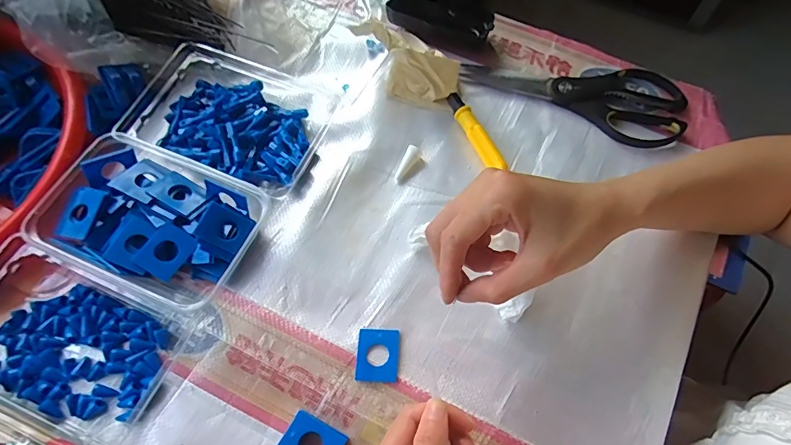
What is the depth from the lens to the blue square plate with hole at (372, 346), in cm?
34.9
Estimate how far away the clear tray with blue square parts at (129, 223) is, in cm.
36.6
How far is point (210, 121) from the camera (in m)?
0.400
